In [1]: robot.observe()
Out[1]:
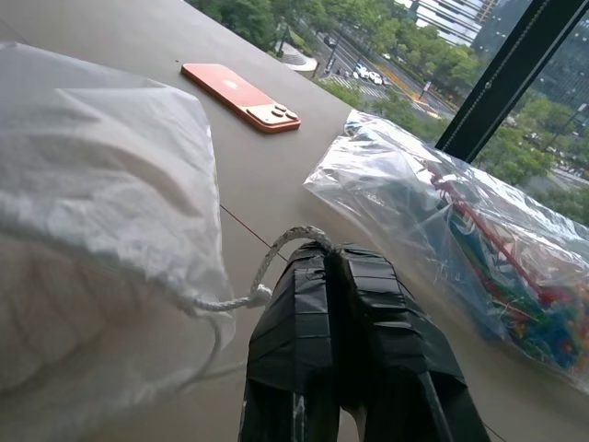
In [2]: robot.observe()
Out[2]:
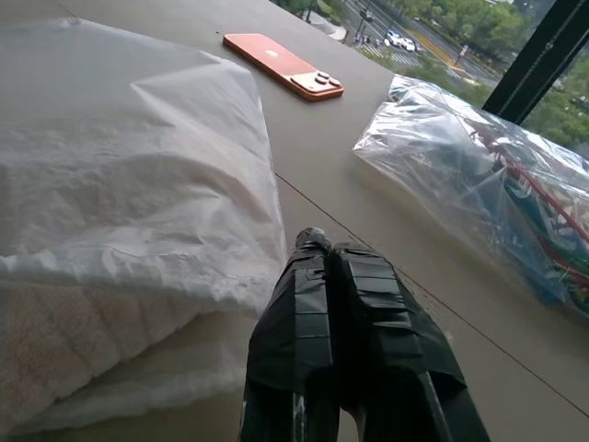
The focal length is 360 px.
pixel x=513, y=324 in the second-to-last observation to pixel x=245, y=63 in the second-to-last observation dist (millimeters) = 482
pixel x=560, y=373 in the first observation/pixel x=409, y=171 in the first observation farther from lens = pixel x=409, y=171 in the first observation
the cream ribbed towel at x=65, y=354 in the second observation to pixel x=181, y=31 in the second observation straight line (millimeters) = 438
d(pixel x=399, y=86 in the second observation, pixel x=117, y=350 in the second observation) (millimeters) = 382
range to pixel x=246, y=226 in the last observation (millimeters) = 133
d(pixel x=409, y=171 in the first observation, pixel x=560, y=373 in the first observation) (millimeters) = 186
